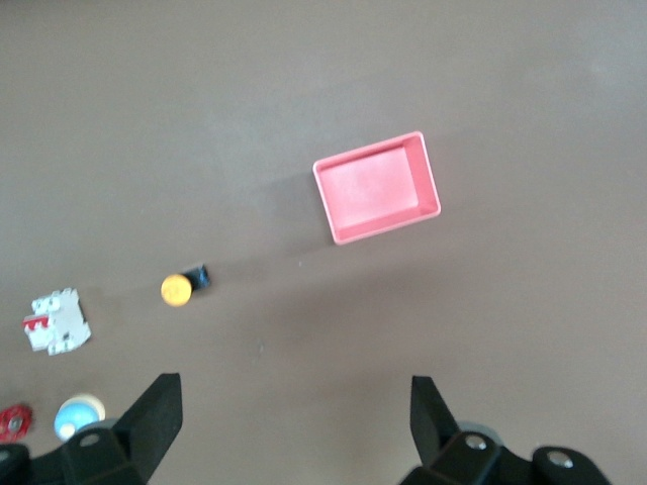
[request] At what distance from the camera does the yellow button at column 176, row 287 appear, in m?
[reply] 0.493 m
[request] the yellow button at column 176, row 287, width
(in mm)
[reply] 38 mm
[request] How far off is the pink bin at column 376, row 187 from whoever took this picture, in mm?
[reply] 561 mm
